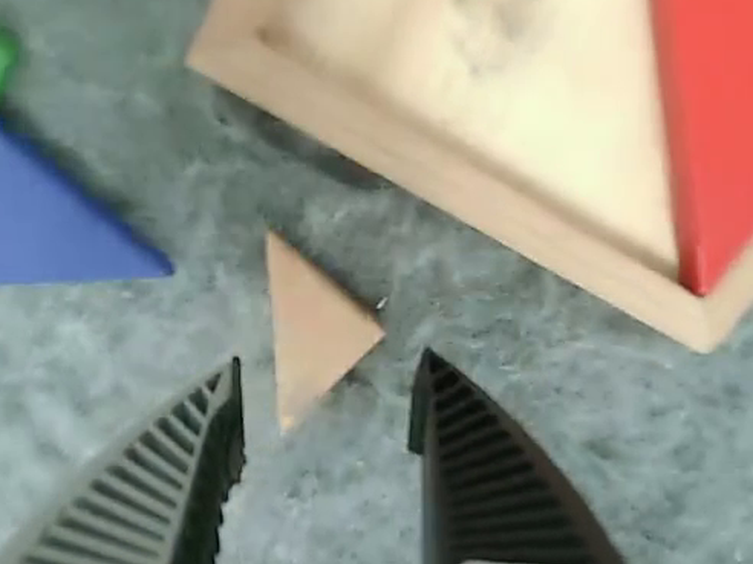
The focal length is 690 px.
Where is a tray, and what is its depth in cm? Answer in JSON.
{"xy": [441, 181], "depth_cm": 13.7}
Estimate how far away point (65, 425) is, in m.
0.169
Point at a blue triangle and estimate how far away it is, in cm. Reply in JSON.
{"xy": [5, 226], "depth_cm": 14.4}
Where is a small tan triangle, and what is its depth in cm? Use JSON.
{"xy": [316, 329], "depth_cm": 15.0}
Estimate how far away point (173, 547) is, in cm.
8.5
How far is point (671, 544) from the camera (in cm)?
17.6
